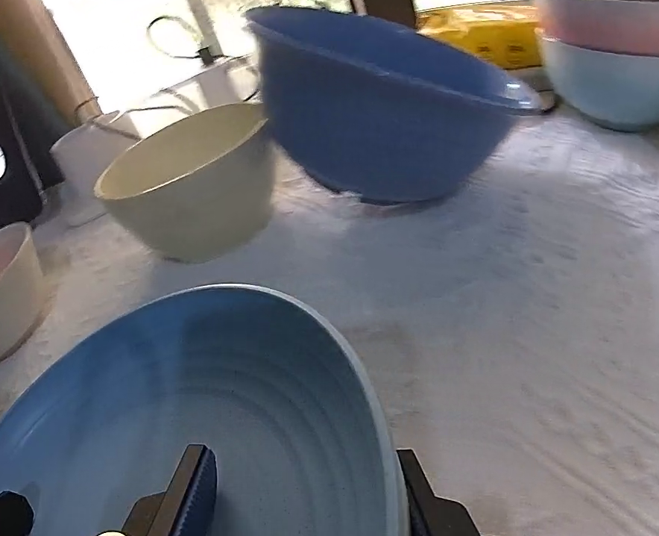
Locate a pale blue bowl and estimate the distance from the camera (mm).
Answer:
[619,86], 238 mm

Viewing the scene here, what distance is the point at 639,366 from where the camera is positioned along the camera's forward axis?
14.7cm

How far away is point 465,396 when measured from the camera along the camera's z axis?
162mm

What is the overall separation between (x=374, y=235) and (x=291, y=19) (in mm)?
142

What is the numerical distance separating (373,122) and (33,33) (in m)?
0.41

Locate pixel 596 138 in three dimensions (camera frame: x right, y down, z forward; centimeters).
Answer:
(18.6, -9.7, 27.5)

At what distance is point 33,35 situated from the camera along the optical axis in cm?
36.4

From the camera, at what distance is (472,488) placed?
134 millimetres

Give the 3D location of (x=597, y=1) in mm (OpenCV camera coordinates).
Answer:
(160, -165, 206)

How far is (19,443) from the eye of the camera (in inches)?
6.11

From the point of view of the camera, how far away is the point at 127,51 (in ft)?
5.57

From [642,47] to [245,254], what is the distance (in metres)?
0.28

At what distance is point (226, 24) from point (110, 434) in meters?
1.93

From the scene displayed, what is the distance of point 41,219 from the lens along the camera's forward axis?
426 mm

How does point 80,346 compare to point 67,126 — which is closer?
point 80,346

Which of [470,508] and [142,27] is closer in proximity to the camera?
[470,508]

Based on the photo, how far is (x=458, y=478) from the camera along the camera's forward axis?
0.452ft

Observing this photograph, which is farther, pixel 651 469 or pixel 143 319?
pixel 143 319
